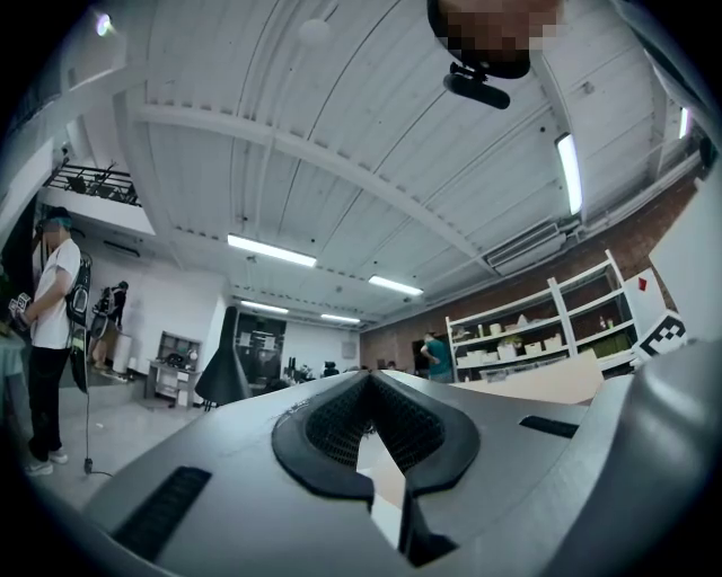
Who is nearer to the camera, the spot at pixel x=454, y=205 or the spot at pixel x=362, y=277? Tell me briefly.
It's the spot at pixel x=454, y=205.

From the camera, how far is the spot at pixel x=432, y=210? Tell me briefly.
The depth is 2.02 m.

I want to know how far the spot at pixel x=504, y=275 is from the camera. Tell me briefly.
The spot at pixel x=504, y=275 sits about 3.00 m away.

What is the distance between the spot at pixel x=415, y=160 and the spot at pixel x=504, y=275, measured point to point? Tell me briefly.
Best guess: 3.04 m.

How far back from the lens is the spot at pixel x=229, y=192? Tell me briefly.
The camera is 1.59 m from the spot at pixel x=229, y=192.

